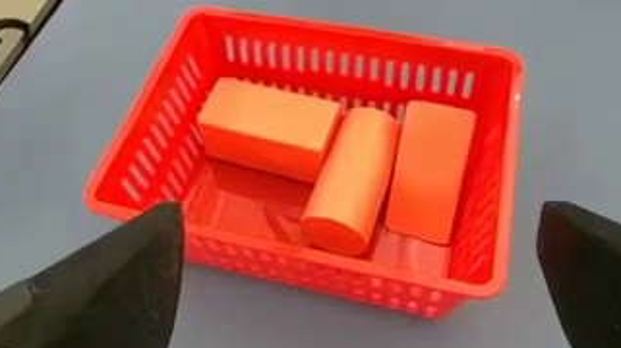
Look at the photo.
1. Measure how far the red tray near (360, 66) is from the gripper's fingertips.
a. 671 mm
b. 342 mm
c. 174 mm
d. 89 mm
c.
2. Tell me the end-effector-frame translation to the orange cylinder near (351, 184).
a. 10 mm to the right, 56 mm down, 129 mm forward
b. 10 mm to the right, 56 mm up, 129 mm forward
a.
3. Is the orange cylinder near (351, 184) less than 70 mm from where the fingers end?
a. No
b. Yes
a.
